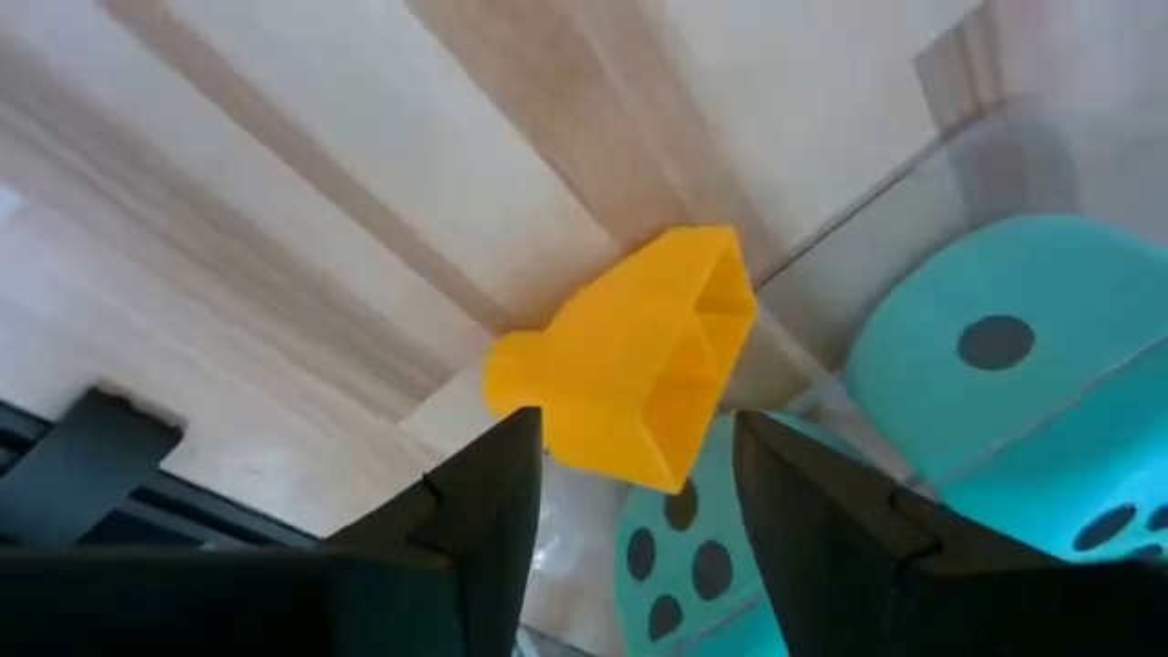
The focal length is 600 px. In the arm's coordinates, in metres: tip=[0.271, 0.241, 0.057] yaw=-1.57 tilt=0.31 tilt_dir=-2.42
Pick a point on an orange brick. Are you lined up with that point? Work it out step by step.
Orange brick: at (628, 373)
Where the gripper would land: (570, 261)
Error right in the image ≈ 0.005 m
Error up in the image ≈ -0.007 m
Image right, in the arm's axes = (cos(yaw), sin(yaw)) = (cos(-1.57), sin(-1.57)) = (0.001, -1.000)
Image up, in the arm's axes = (-sin(yaw), cos(yaw)) = (1.000, 0.001)
Move = error right * image right + error up * image up = 0.005 * (0.001, -1.000) + (-0.007) * (1.000, 0.001) = (-0.007, -0.005) m
Target = tip + move = (0.271, 0.241) + (-0.007, -0.005) = (0.264, 0.236) m
Distance to move = sqrt((-0.007)^2 + (-0.005)^2) = 0.009 m
Lined up (within 0.02 m)? 0.009 < 0.02, so yes
